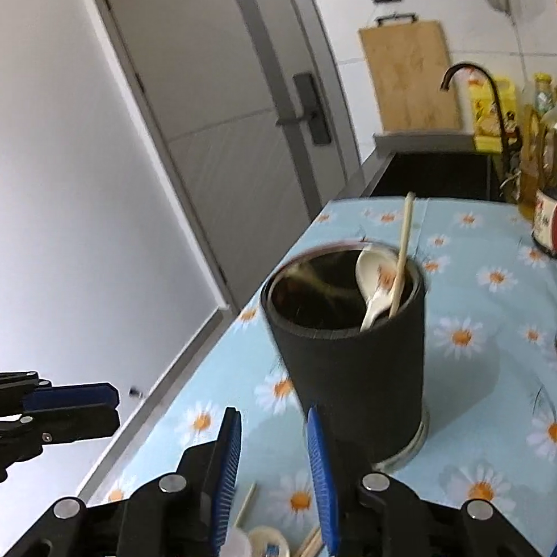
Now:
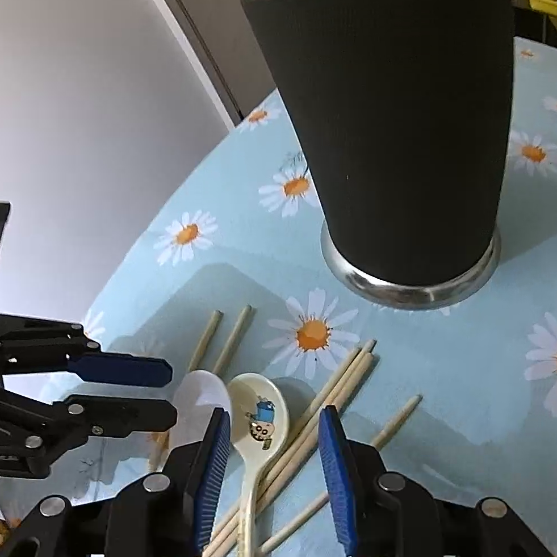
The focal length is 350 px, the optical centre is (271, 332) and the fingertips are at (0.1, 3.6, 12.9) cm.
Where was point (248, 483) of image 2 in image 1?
out of view
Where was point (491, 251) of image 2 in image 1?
[422, 429]
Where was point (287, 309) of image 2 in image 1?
[282, 484]
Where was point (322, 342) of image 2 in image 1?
[306, 506]
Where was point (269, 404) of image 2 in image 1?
[275, 545]
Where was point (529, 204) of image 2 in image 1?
[454, 387]
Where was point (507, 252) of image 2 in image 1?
[433, 429]
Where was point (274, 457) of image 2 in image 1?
out of view
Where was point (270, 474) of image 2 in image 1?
out of view
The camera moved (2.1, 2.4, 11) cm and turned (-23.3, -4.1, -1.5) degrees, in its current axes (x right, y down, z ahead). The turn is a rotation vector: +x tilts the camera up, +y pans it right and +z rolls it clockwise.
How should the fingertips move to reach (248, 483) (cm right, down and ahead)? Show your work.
In image 1: out of view, so can't triangulate
Depth by eye ~ 16.6 cm
Right of the camera ~ -1.2 cm
Down from the camera ~ 7.7 cm
Offset = (right, down, depth) - fingertips = (-1.2, 7.7, 16.6) - (0.1, 3.6, 12.9) = (-1.3, 4.1, 3.7) cm
Between the fingers? no
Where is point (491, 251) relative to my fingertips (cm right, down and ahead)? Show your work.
In image 1: (422, 429)
Lens distortion: too large to triangulate
Depth by eye ~ 17.7 cm
Right of the camera ~ 13.3 cm
Down from the camera ~ -4.9 cm
Offset = (right, down, depth) - fingertips = (13.3, -4.9, 17.7) - (0.1, 3.6, 12.9) = (13.2, -8.5, 4.8) cm
Between the fingers? no
